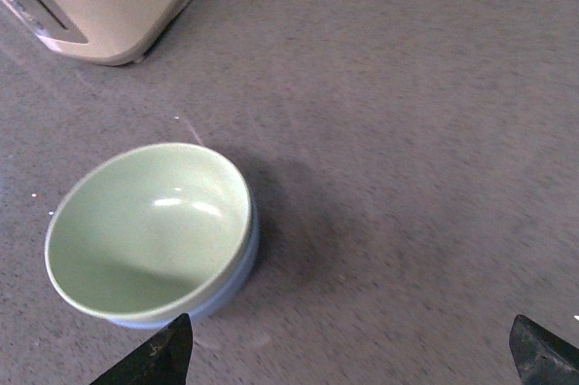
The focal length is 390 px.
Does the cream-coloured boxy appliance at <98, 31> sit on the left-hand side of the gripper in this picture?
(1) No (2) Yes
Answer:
2
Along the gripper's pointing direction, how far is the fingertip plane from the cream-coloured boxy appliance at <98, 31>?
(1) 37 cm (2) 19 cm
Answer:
1
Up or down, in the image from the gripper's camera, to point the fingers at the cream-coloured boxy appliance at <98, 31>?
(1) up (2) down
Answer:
1
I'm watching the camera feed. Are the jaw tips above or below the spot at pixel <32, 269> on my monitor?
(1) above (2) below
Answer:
2
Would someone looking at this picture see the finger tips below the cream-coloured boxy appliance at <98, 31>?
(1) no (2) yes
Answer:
2
